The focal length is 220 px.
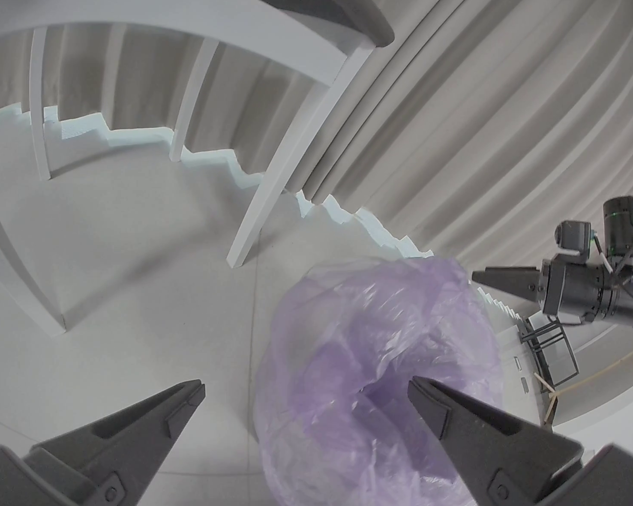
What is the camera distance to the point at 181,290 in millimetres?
341

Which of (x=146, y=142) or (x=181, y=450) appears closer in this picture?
(x=181, y=450)

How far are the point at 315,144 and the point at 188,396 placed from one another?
2.038 feet

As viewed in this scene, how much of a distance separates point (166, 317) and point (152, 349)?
5.7 cm

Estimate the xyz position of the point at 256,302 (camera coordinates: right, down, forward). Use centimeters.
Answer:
(-11.7, 9.6, 41.4)

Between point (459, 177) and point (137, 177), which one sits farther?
point (459, 177)

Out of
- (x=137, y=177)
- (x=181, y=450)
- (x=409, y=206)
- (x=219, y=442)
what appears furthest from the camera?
(x=409, y=206)

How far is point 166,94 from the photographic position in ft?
1.582

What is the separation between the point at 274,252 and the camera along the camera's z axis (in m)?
0.529

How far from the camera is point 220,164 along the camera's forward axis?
629 mm

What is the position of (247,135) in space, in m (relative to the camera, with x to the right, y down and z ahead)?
(-0.194, -0.343, 0.583)

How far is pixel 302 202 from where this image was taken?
2.462 feet

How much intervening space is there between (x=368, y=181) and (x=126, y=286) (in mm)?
706

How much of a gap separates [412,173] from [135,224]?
84.2 centimetres

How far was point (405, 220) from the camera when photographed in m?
0.839

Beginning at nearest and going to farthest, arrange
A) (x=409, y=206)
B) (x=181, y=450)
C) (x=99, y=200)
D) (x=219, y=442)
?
1. (x=181, y=450)
2. (x=219, y=442)
3. (x=99, y=200)
4. (x=409, y=206)

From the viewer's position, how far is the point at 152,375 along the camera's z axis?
235 millimetres

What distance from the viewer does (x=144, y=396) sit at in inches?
8.34

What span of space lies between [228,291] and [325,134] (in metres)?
0.461

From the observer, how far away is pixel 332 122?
0.535m

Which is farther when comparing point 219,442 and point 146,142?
point 146,142

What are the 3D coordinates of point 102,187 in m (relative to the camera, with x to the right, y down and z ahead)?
(-0.466, -0.157, 0.353)

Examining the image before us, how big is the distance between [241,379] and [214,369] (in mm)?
48
